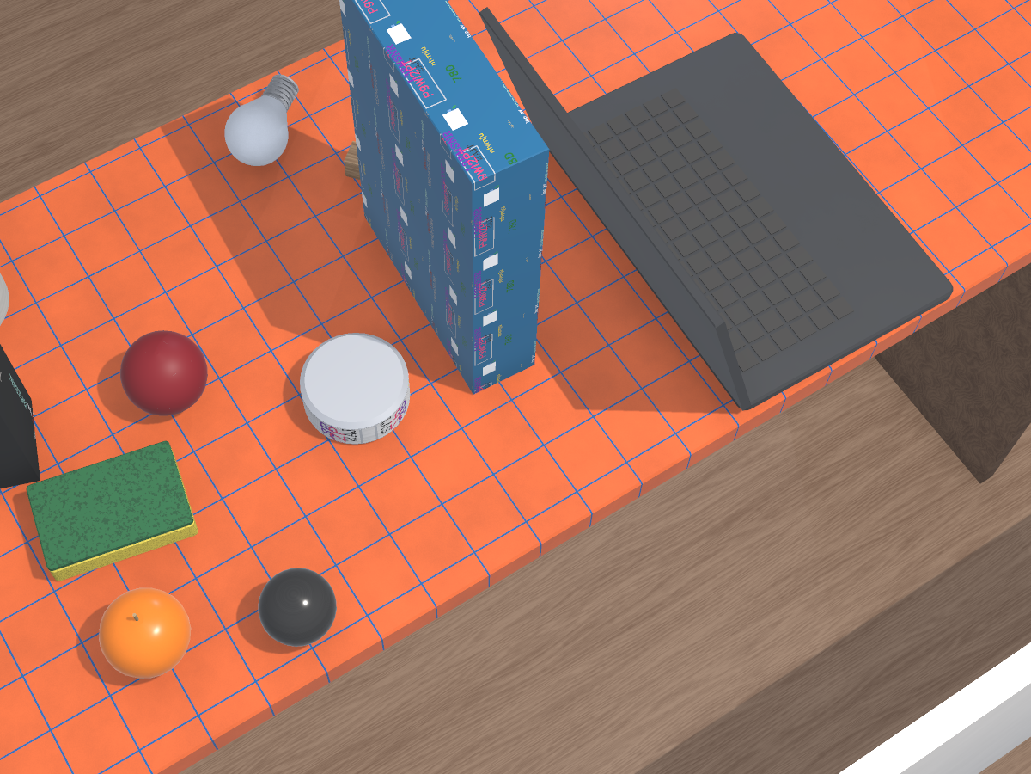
- spatial distance the ball at (163, 373) to the spot at pixel (674, 190): 0.46 meters
- the spot at pixel (200, 445) z distance from camera: 1.23 meters
- measured depth of the ball at (163, 373): 1.19 meters
- measured depth of the laptop at (736, 213): 1.33 meters
- distance from camera to the can at (355, 388): 1.22 meters
- farther item, the spot at pixel (564, 659) vs the spot at pixel (719, 222): The spot at pixel (564, 659)
